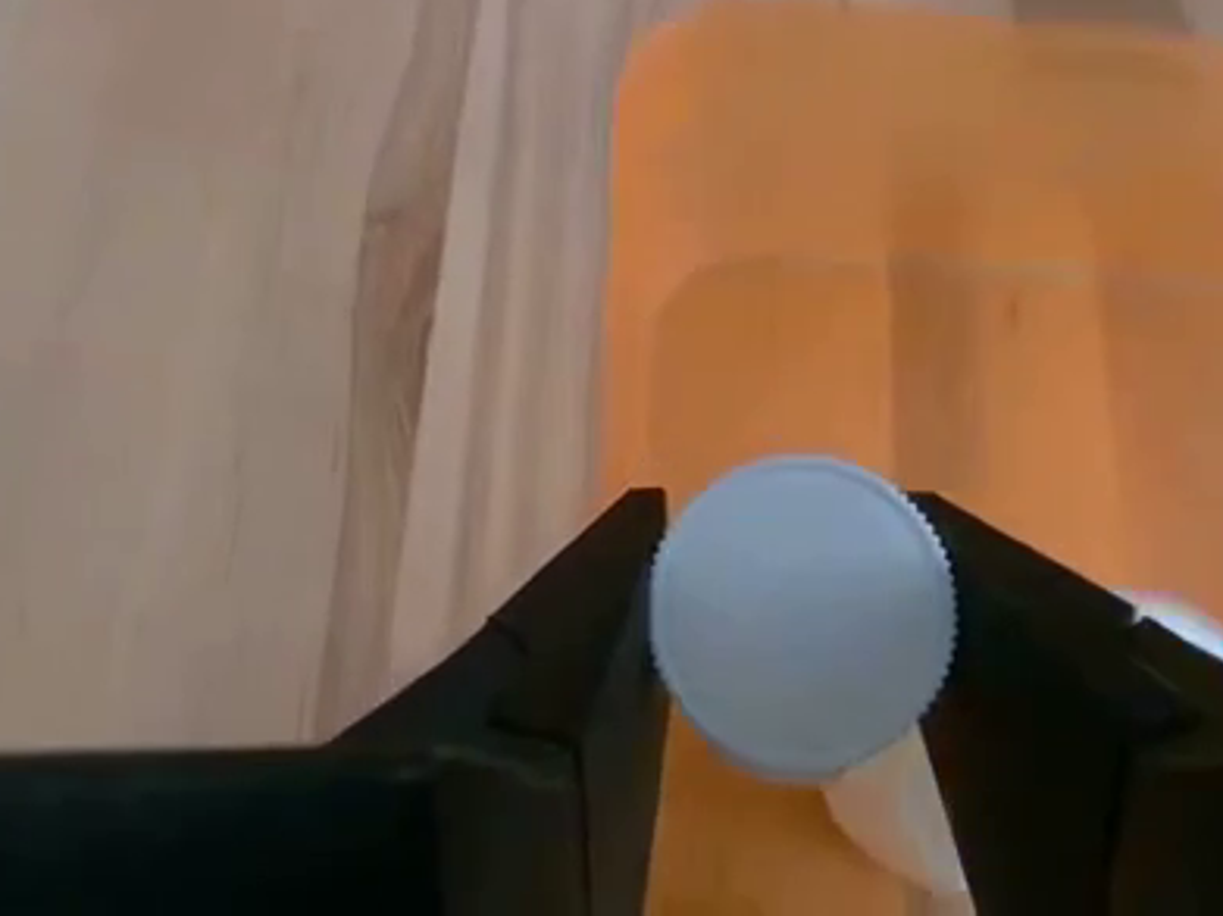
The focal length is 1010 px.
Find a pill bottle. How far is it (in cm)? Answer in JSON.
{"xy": [799, 617], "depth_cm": 8.2}
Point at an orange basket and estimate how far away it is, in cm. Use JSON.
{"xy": [1183, 201], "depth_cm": 19.7}
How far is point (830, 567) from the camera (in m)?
0.08
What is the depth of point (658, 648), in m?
0.08
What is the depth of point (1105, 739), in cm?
6.1
